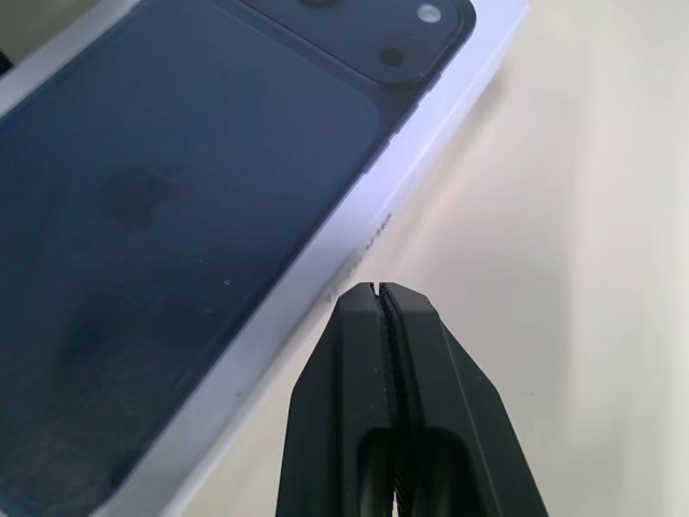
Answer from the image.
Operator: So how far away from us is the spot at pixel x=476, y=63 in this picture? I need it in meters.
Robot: Its depth is about 0.120 m.
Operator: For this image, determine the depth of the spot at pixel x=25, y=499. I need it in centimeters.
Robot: The depth is 7.1 cm.
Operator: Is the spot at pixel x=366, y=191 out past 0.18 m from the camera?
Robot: No.
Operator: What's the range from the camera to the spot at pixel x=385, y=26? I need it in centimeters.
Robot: Looks like 11.4 cm.
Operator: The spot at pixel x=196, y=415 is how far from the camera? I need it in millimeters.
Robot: The spot at pixel x=196, y=415 sits about 79 mm away.
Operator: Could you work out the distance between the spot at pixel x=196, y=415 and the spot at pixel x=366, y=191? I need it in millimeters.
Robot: Around 59 mm, point to point.
